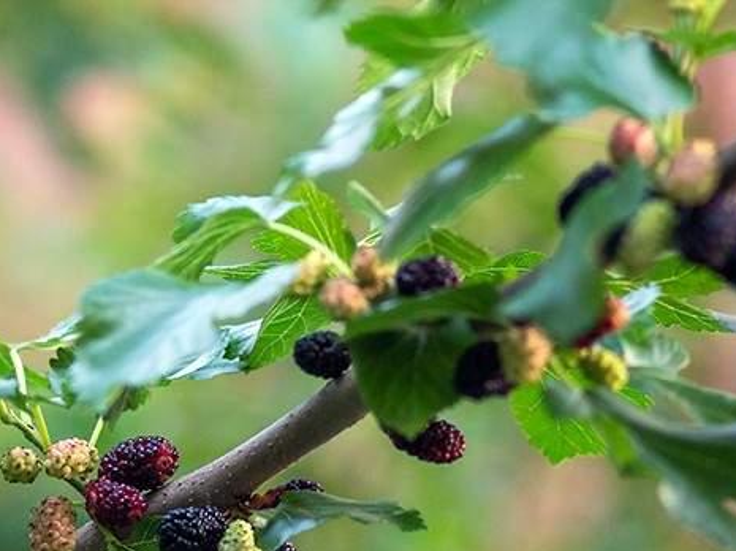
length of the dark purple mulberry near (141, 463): 1.9 centimetres.
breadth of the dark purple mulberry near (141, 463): 1.3 centimetres.
